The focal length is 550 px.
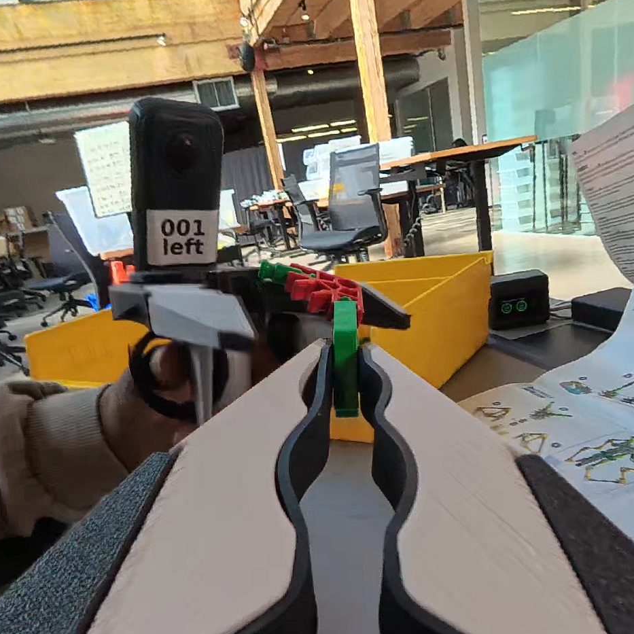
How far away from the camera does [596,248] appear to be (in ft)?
15.70

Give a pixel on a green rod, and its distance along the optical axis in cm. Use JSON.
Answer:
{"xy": [345, 362], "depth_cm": 13.6}

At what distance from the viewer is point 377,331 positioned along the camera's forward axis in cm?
40.2

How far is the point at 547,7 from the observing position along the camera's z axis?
536.9cm

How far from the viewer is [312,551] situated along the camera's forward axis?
1.031 feet

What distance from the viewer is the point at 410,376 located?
0.390ft

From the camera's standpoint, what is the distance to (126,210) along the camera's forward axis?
92.98 inches

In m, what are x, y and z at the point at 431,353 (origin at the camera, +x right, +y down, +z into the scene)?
(0.107, 0.040, 0.492)

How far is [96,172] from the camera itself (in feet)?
7.77

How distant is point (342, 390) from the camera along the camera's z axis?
13.7 centimetres
